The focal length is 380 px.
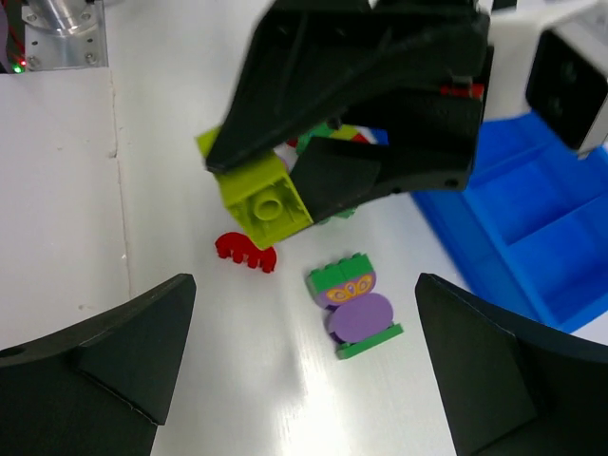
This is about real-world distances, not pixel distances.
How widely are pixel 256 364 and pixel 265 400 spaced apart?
3.4cm

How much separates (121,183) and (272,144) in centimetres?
30.9

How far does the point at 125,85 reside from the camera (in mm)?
448

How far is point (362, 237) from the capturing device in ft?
1.388

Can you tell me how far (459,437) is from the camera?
111 mm

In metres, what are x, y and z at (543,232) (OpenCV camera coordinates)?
(0.286, 0.000, 0.455)

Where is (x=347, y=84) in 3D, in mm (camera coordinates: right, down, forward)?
(15, -60, 152)

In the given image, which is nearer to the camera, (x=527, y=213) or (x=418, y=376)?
(x=418, y=376)

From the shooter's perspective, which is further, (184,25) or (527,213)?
(184,25)

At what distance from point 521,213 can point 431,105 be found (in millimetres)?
341

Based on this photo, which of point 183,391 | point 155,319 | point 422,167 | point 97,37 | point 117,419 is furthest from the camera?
point 97,37

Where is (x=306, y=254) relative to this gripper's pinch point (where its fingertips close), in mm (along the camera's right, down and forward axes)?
(-2, 2, 257)

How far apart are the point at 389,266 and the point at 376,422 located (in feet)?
0.518

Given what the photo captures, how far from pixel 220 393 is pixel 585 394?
33.7 centimetres

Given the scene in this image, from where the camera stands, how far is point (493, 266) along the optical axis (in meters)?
0.372

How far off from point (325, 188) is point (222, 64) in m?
0.350

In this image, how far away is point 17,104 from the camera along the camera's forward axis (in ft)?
1.356

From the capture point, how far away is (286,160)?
44.1cm

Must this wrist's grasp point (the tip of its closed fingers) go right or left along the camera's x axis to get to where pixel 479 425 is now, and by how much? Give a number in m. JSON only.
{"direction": "right", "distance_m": 0.047}

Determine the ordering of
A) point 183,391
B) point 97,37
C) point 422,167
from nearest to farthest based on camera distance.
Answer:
point 422,167
point 183,391
point 97,37

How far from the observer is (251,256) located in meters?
0.369

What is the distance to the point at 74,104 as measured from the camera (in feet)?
1.392

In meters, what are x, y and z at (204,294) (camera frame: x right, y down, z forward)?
(-0.107, 0.063, 0.375)

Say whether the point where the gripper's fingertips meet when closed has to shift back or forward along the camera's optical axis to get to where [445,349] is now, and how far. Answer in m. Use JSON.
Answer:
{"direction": "back", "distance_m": 0.028}

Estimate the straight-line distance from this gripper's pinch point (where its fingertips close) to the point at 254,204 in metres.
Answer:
0.047

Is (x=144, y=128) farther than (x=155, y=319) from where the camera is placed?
Yes

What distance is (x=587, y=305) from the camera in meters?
0.349
